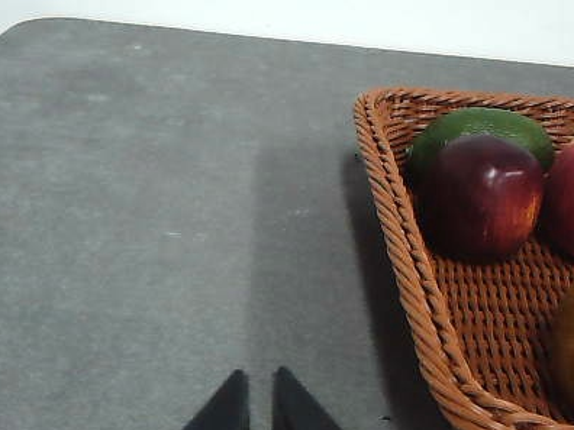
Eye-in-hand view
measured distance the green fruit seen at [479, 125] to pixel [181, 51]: 36 cm
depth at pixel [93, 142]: 46 cm
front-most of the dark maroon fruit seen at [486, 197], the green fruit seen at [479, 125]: the dark maroon fruit
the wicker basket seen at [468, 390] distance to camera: 21 cm
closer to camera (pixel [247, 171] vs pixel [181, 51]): pixel [247, 171]
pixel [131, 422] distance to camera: 26 cm
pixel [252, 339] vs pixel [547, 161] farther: pixel [547, 161]
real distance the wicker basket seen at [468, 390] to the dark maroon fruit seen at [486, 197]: 15 cm
